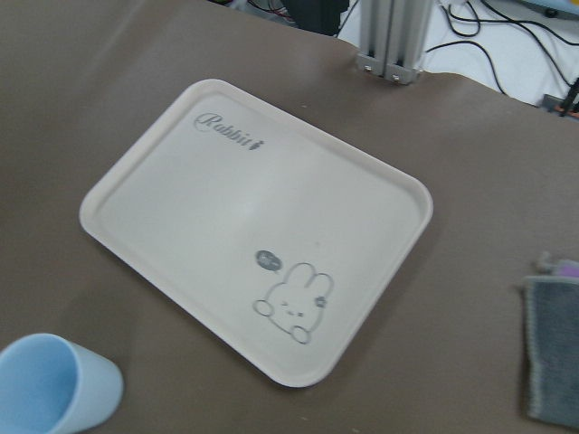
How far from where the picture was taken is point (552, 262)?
35.9 cm

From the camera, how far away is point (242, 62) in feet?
1.652

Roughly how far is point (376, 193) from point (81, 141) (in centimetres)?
34.3

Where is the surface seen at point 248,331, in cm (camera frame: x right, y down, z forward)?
(-3.8, 10.3, 37.2)

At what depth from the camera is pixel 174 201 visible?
17.20 inches

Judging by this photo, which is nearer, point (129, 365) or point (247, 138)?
point (129, 365)

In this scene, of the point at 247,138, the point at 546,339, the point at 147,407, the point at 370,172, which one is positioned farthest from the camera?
the point at 247,138

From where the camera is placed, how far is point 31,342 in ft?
1.033

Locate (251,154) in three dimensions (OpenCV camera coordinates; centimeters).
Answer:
(-4.2, -6.6, 44.8)

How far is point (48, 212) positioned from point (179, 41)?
0.864 feet

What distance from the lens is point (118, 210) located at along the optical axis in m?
0.441

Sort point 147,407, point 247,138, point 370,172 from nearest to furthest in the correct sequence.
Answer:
point 147,407, point 370,172, point 247,138

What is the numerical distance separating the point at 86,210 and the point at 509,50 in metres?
0.588

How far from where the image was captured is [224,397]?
13.92 inches

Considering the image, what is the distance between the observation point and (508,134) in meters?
0.418

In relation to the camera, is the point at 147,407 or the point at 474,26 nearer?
the point at 147,407

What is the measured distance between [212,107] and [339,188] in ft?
0.596

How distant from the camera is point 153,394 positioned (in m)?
0.362

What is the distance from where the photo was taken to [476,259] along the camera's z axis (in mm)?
372

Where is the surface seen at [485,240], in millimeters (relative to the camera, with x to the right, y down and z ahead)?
(176, 22, 378)

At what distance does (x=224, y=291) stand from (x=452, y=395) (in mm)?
211

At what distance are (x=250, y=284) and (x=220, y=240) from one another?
0.055 meters

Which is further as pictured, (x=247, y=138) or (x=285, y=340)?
(x=247, y=138)
